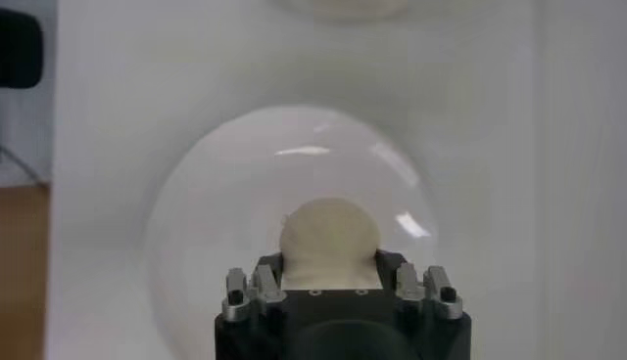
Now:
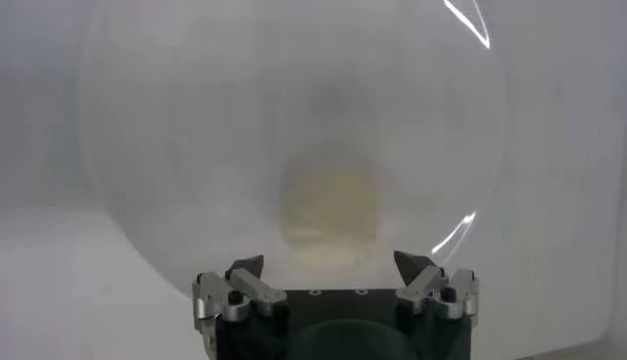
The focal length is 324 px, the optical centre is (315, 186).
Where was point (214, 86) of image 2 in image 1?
[228, 230]
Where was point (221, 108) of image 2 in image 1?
[233, 244]
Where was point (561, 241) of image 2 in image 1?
[491, 338]
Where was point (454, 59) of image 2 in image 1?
[397, 207]
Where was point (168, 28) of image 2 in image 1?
[201, 195]
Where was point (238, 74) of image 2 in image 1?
[245, 222]
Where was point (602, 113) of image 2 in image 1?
[516, 239]
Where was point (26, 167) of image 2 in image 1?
[98, 286]
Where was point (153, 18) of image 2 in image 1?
[193, 189]
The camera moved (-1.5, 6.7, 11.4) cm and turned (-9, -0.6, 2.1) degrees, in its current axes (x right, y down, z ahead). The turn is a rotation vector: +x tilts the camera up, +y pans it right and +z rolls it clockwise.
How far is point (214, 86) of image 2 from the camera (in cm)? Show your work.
Same point in image 1: (228, 230)
Lens distortion: small
With the camera's turn undone = (228, 230) rotated by (9, 0.6, -2.1) degrees = (233, 182)
Disparity in y = 182 - 86 = 96 px
Pixels from centre = 182 - 186 = -4 px
Depth = (focal length * move down - pixels from centre * move ahead) / disparity = (324 * 6.7 - (-4) * 11.4) / 96 = (2170.8 - (-45.6)) / 96 = 2216.4 / 96 = 23.1 cm
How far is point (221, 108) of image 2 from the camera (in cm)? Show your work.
Same point in image 1: (233, 244)
Lens distortion: small
With the camera's turn undone = (233, 244) rotated by (9, 0.6, -2.1) degrees = (239, 195)
Disparity in y = 195 - 108 = 87 px
Pixels from centre = 195 - 186 = 9 px
Depth = (focal length * move down - pixels from centre * move ahead) / disparity = (324 * 6.7 - 9 * 11.4) / 87 = (2170.8 - 102.6) / 87 = 2068.2 / 87 = 23.8 cm
